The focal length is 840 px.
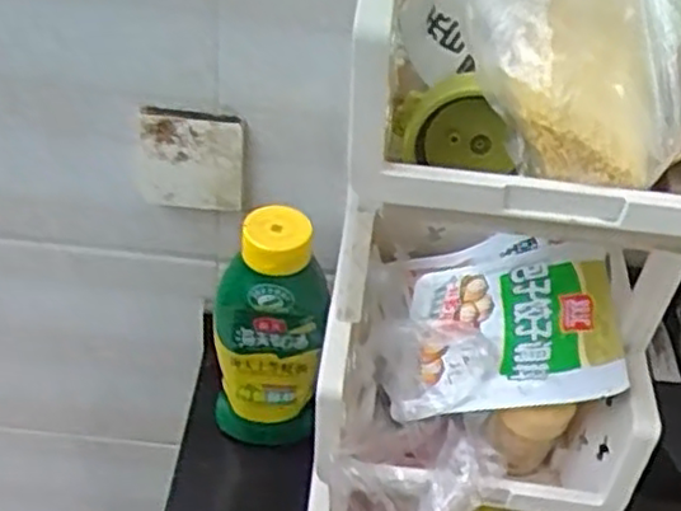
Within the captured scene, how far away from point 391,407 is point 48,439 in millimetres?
566

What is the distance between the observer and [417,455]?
1.744 feet

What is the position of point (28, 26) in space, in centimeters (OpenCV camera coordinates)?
(-23.7, -17.4, 63.8)

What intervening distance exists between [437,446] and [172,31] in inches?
14.04

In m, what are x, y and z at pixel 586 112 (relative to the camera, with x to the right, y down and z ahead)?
(0.106, -0.061, 0.363)

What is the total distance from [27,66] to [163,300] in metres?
0.26

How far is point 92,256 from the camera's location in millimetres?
790

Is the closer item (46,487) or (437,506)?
(437,506)

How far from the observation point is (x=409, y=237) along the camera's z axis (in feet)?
2.35

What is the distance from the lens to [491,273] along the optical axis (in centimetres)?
61.0

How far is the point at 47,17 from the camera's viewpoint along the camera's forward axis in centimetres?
63.1

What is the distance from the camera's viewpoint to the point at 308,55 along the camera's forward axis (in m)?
0.67

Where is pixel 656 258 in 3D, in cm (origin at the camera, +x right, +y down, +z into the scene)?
(17.7, 0.2, 47.3)

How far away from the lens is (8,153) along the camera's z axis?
71.1cm

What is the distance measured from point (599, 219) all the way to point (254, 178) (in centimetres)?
42.1

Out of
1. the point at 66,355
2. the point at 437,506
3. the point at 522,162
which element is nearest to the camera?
the point at 522,162

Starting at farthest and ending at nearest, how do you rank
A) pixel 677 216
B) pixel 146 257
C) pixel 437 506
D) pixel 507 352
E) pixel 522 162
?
pixel 146 257, pixel 507 352, pixel 437 506, pixel 522 162, pixel 677 216

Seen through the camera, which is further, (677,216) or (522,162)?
(522,162)

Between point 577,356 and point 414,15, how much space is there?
234 millimetres

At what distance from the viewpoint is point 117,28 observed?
0.63 metres

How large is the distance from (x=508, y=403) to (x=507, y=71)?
243 mm

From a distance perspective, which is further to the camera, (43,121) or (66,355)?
(66,355)

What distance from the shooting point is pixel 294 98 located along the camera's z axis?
2.264ft
